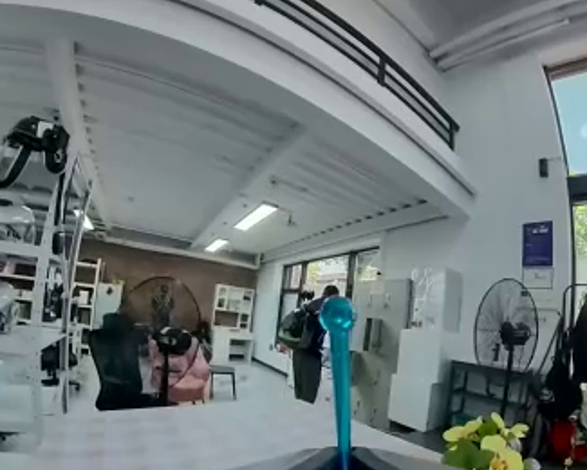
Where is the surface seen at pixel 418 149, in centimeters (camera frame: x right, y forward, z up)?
(106.3, 230.3, 81.3)

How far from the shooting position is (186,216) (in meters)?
5.030

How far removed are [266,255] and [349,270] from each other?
7.210ft

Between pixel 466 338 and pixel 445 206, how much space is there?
4.713ft

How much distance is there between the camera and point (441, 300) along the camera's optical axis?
233.4 centimetres

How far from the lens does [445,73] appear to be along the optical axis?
358.3 centimetres

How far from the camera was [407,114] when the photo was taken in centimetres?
215.4

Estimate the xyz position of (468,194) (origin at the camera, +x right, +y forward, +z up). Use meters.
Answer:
(1.910, 2.712, 0.558)

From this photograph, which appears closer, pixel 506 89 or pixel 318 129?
pixel 318 129

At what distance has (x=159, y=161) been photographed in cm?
327.7

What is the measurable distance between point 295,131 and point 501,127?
2.380 metres

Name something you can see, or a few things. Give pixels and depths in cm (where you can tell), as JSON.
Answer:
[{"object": "pedestal fan", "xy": [508, 319], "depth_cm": 152.7}, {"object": "star stick", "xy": [342, 400]}]

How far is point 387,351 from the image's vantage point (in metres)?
2.612

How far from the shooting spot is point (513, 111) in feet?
8.406

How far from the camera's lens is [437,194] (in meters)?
2.452

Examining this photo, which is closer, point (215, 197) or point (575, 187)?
point (575, 187)

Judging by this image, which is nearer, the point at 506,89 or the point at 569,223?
the point at 569,223

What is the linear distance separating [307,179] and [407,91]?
146.0 centimetres
